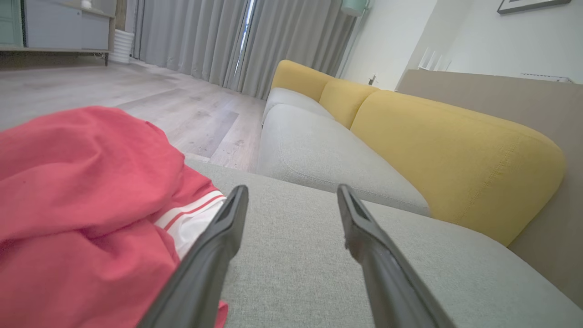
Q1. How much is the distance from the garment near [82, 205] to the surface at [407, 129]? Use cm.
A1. 116.9 cm

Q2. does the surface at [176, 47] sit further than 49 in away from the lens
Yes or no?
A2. yes

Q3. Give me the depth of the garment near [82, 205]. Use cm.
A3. 12.9 cm

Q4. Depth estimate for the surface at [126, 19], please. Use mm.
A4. 2775 mm

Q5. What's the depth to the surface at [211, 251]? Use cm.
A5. 6.9 cm

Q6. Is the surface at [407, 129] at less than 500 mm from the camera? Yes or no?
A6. no

